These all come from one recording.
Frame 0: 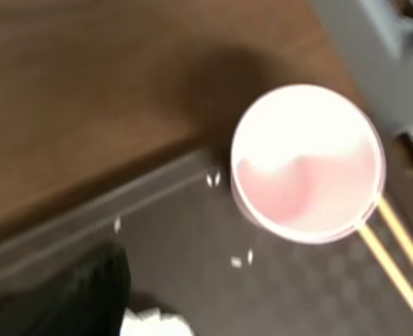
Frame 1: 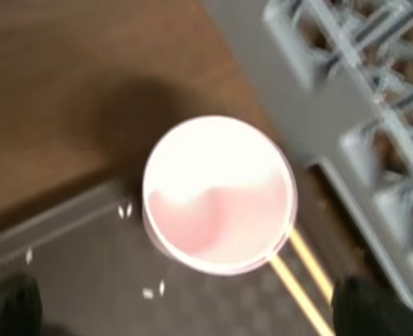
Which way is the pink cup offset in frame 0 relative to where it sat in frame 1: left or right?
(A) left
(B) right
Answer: (B)
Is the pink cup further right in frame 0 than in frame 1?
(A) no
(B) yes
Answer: (B)
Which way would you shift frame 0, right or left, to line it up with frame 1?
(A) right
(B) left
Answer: (B)
